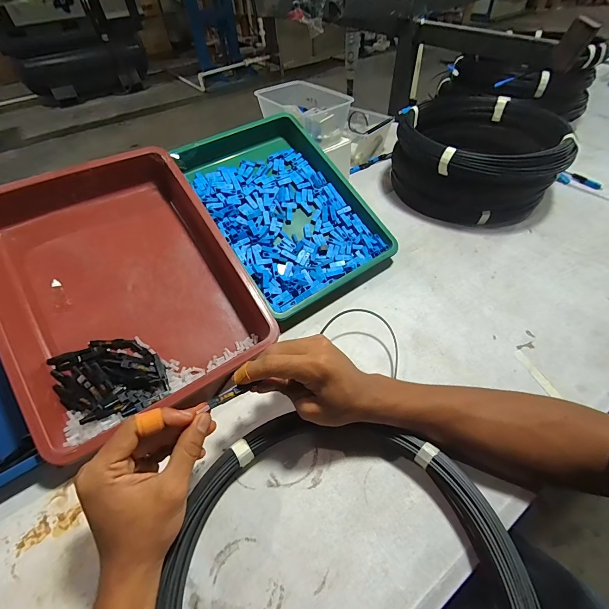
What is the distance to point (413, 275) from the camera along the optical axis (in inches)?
19.74

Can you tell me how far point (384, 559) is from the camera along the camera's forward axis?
0.279 metres

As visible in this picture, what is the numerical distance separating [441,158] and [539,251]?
0.698 feet

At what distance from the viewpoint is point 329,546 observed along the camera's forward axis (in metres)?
0.288

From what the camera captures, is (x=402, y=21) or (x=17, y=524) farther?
(x=402, y=21)

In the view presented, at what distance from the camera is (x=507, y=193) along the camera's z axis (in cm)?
52.8

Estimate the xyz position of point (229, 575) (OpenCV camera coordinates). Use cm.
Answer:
(-6.4, 23.1, 27.9)

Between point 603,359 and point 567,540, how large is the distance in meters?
0.741

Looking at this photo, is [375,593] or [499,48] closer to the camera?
[375,593]

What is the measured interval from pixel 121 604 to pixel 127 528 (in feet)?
0.143

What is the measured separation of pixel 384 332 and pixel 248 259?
0.217 metres

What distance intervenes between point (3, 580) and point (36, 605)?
0.044 meters

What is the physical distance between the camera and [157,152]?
1.564ft

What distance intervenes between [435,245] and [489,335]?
185 millimetres

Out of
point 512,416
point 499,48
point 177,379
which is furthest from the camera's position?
point 499,48

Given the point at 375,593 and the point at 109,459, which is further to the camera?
the point at 375,593

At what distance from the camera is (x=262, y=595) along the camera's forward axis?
270 mm

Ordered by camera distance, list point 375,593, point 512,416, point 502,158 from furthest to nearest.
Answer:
point 502,158 → point 512,416 → point 375,593

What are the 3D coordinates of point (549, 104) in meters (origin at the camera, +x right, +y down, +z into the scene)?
(0.529, -0.433, 0.711)

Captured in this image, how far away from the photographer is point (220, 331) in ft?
1.438

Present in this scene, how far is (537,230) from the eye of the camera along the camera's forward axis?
1.835ft

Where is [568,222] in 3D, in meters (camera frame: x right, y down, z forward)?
(0.453, -0.140, 0.563)

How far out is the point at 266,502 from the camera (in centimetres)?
31.4
